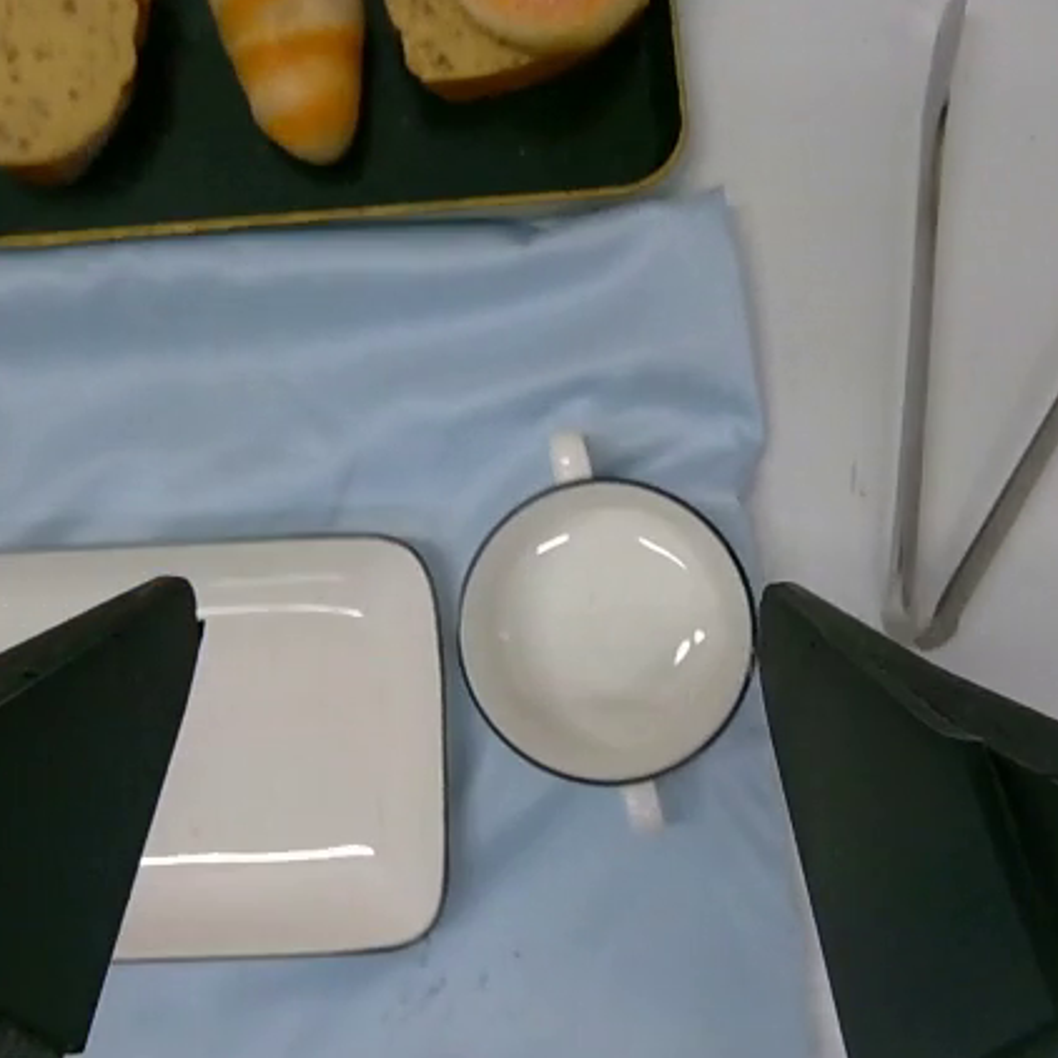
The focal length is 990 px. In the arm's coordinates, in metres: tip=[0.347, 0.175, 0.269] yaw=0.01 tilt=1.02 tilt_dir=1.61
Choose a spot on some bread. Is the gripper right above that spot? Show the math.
Bread: pixel (282, 16)
Going straight down, the gripper lands at: (532, 619)
Error right in the image ~ -0.099 m
Error up in the image ~ 0.238 m
Image right, in the arm's axes = (cos(yaw), sin(yaw)) = (cos(0.01), sin(0.01)) = (1.000, 0.010)
Image up, in the arm's axes = (-sin(yaw), cos(yaw)) = (-0.010, 1.000)
Move = error right * image right + error up * image up = -0.099 * (1.000, 0.010) + 0.238 * (-0.010, 1.000) = (-0.101, 0.237) m
Goal = tip + move = (0.347, 0.175) + (-0.101, 0.237) = (0.246, 0.412) m
Length of the move = sqrt((-0.101)**2 + 0.237**2) = 0.258 m
Lined up (within 0.02 m)? 0.258 >= 0.02, so no
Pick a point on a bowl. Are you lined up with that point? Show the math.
Bowl: pixel (607, 628)
Going straight down, the gripper lands at: (532, 619)
Error right in the image ~ 0.028 m
Error up in the image ~ -0.003 m
Image right, in the arm's axes = (cos(yaw), sin(yaw)) = (cos(0.01), sin(0.01)) = (1.000, 0.010)
Image up, in the arm's axes = (-sin(yaw), cos(yaw)) = (-0.010, 1.000)
Move = error right * image right + error up * image up = 0.028 * (1.000, 0.010) + (-0.003) * (-0.010, 1.000) = (0.028, -0.003) m
Goal = tip + move = (0.347, 0.175) + (0.028, -0.003) = (0.375, 0.172) m
Length of the move = sqrt(0.028**2 + (-0.003)**2) = 0.028 m
Lined up (within 0.02 m)? 0.028 >= 0.02, so no
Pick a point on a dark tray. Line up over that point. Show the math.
Dark tray: pixel (317, 184)
Going straight down, the gripper lands at: (532, 619)
Error right in the image ~ -0.091 m
Error up in the image ~ 0.181 m
Image right, in the arm's axes = (cos(yaw), sin(yaw)) = (cos(0.01), sin(0.01)) = (1.000, 0.010)
Image up, in the arm's axes = (-sin(yaw), cos(yaw)) = (-0.010, 1.000)
Move = error right * image right + error up * image up = -0.091 * (1.000, 0.010) + 0.181 * (-0.010, 1.000) = (-0.093, 0.180) m
Goal = tip + move = (0.347, 0.175) + (-0.093, 0.180) = (0.254, 0.355) m
Length of the move = sqrt((-0.093)**2 + 0.180**2) = 0.203 m
Lined up before the move (within 0.02 m)? 0.203 >= 0.02, so no
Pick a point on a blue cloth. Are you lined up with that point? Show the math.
Blue cloth: pixel (317, 364)
Going straight down, the gripper lands at: (532, 619)
Error right in the image ~ -0.088 m
Error up in the image ~ 0.103 m
Image right, in the arm's axes = (cos(yaw), sin(yaw)) = (cos(0.01), sin(0.01)) = (1.000, 0.010)
Image up, in the arm's axes = (-sin(yaw), cos(yaw)) = (-0.010, 1.000)
Move = error right * image right + error up * image up = -0.088 * (1.000, 0.010) + 0.103 * (-0.010, 1.000) = (-0.089, 0.102) m
Goal = tip + move = (0.347, 0.175) + (-0.089, 0.102) = (0.258, 0.277) m
Length of the move = sqrt((-0.089)**2 + 0.102**2) = 0.135 m
Lined up (within 0.02 m)? 0.135 >= 0.02, so no
